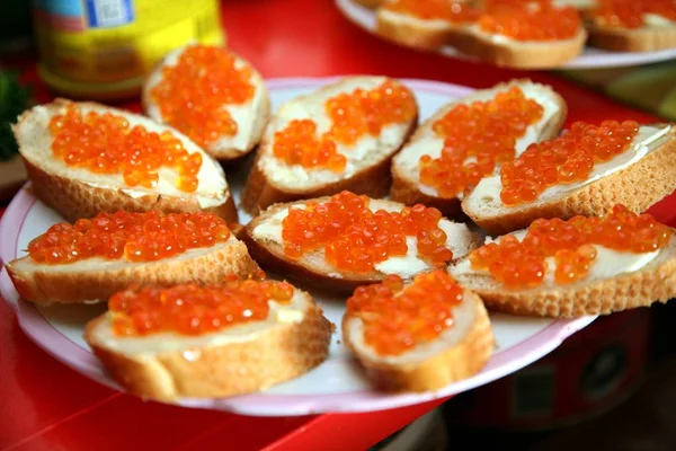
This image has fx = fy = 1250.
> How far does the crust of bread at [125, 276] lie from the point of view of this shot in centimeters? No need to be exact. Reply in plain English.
The depth of the crust of bread at [125, 276] is 46 cm.
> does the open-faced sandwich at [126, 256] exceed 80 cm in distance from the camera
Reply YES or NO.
NO
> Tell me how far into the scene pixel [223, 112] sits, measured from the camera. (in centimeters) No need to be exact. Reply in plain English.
Pixel [223, 112] has a depth from the camera of 59 cm.
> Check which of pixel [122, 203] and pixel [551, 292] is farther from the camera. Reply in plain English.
Between pixel [122, 203] and pixel [551, 292], the greater distance from the camera belongs to pixel [122, 203].
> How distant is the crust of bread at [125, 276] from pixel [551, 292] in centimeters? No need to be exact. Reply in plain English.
Measured point to point, pixel [551, 292] and the crust of bread at [125, 276] are 16 cm apart.
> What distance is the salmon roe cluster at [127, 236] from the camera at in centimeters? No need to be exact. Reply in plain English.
The range from the camera to the salmon roe cluster at [127, 236] is 48 cm.
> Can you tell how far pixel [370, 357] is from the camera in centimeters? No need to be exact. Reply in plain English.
Pixel [370, 357] sits 42 cm from the camera.
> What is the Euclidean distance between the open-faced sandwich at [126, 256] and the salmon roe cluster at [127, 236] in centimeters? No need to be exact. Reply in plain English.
Measured in 3D, the distance from the open-faced sandwich at [126, 256] to the salmon roe cluster at [127, 236] is 1 cm.
